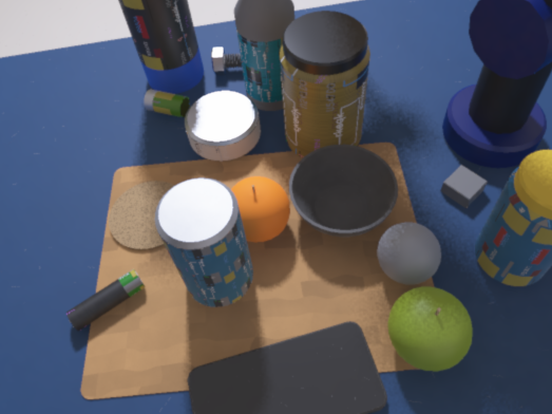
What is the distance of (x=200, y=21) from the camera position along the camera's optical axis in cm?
214.8

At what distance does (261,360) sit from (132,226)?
0.651 feet

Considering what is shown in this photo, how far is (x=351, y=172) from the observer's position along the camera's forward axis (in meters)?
0.530

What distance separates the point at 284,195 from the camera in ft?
1.576

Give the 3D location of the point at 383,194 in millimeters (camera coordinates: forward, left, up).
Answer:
(505, -110, 13)

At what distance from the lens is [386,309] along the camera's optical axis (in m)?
0.460

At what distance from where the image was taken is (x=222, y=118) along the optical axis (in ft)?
1.828

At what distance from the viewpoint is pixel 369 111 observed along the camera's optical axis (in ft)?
1.961

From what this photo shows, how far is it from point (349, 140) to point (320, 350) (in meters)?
0.221

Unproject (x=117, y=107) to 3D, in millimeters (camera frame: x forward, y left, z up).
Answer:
(630, 202, 128)

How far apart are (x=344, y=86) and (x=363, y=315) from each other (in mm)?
212

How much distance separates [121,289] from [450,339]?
29.0cm

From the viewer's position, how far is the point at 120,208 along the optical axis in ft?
1.761

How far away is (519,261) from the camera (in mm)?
424

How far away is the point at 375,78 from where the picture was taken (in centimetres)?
62.8

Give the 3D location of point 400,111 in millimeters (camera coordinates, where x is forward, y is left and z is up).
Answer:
(594, -151, 116)
